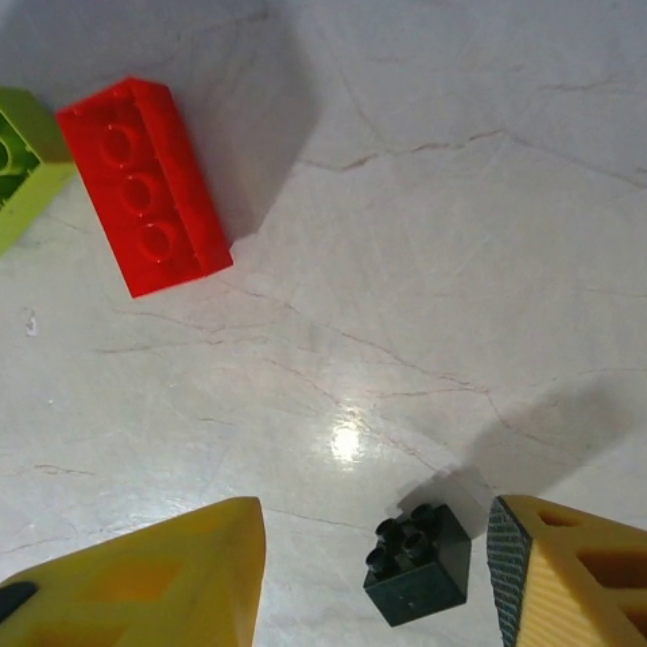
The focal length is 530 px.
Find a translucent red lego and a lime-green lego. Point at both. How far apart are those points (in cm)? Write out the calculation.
Translucent red lego: pixel (124, 134), depth ≈ 16.6 cm
Lime-green lego: pixel (7, 161), depth ≈ 18.4 cm
Difference across the image ≈ 4.9 cm
Depth difference = 18.4 - 16.6 = 1.8 cm
Total distance = √(difference across the image² + depth difference²) = √(4.9² + 1.8²) = 5.2 cm
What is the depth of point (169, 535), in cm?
7.5
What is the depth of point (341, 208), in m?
0.179
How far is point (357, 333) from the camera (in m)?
0.191
